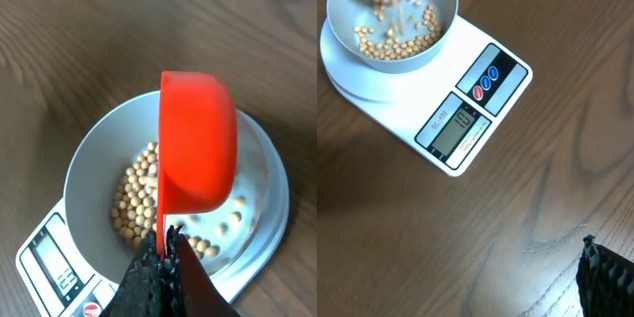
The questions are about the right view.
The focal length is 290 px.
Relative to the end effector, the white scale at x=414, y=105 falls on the left.
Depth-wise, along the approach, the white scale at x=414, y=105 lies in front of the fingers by 22 centimeters.
